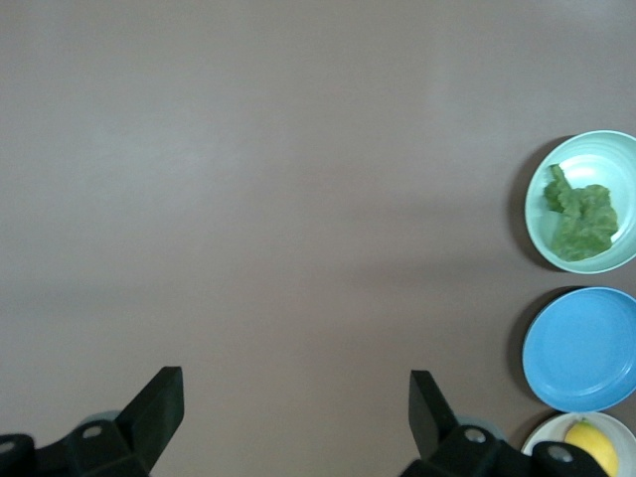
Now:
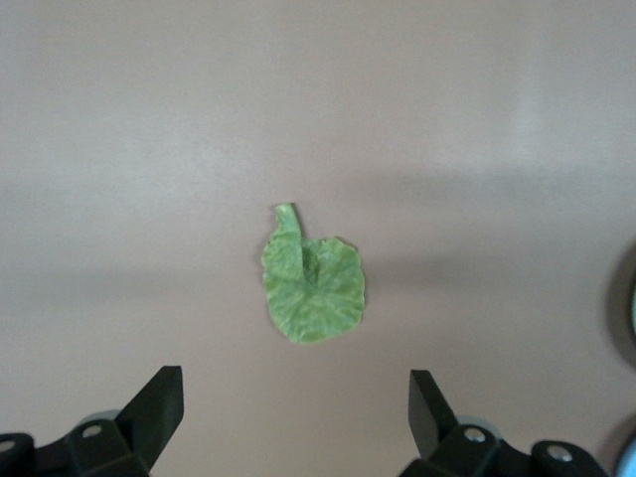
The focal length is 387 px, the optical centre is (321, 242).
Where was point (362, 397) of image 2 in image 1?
[323, 288]
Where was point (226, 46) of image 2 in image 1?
[211, 20]
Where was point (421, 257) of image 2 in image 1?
[363, 176]
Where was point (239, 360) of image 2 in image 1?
[229, 260]
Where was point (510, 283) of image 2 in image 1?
[432, 195]
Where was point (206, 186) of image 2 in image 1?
[200, 125]
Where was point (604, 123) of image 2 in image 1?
[494, 71]
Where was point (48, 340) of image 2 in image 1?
[83, 248]
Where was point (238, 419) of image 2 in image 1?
[228, 308]
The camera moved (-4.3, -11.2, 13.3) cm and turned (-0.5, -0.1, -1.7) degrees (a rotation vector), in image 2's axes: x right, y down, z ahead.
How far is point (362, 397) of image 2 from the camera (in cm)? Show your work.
Same point in image 1: (323, 288)
Lens distortion: small
Without the rotation = (323, 288) rotated by (0.5, 0.1, 1.7) degrees = (322, 285)
Shift in y = 285 - 397 = -112 px
Pixels from centre = 285 - 242 = 43 px
Depth = (focal length × move down - pixels from centre × move ahead) / shift = (387 × (-11.2) - 43 × 13.3) / (-112) = (-4334.4 - 571.9) / (-112) = -4906.3 / (-112) = 43.8 cm
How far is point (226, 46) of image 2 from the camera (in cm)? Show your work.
Same point in image 1: (211, 20)
Lens distortion: small
Without the rotation = (211, 20) rotated by (0.5, 0.1, 1.7) degrees = (218, 12)
Shift in y = 12 - 46 = -34 px
Pixels from centre = 12 - 242 = -230 px
Depth = (focal length × move down - pixels from centre × move ahead) / shift = (387 × (-11.2) - (-230) × 13.3) / (-34) = (-4334.4 - (-3059)) / (-34) = -1275.4 / (-34) = 37.5 cm
